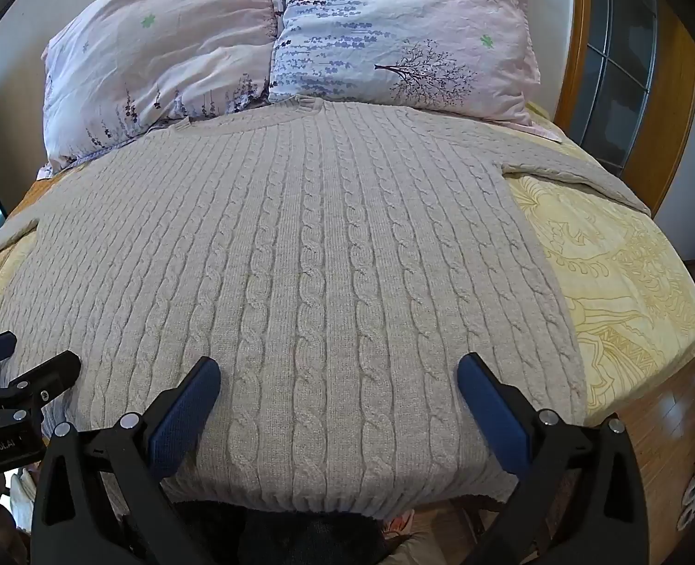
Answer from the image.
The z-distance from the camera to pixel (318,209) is 186 mm.
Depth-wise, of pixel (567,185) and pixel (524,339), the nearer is pixel (524,339).
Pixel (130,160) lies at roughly 267 mm from the camera.
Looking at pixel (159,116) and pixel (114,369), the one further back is pixel (159,116).
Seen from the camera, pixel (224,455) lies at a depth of 90 mm.
